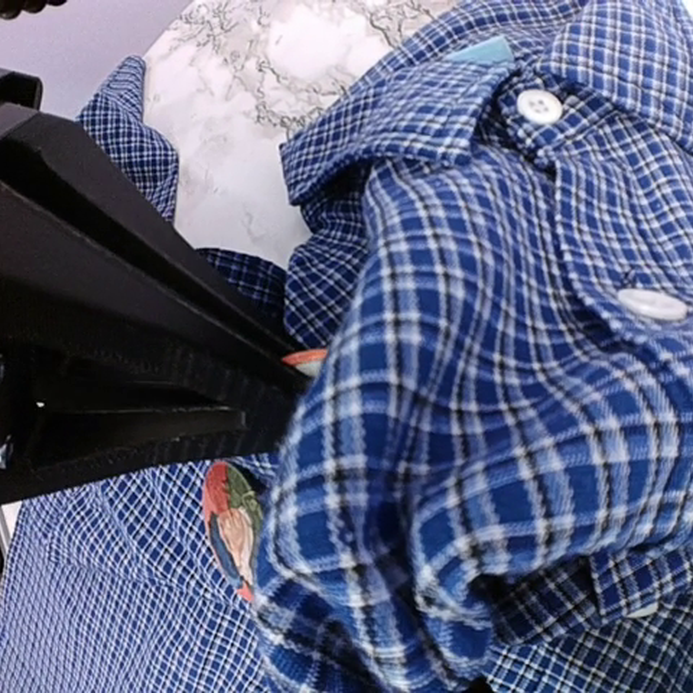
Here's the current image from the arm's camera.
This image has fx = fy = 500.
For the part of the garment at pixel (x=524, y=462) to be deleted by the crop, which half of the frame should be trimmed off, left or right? right
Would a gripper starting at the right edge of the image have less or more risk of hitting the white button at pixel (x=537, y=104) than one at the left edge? more
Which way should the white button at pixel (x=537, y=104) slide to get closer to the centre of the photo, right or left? left
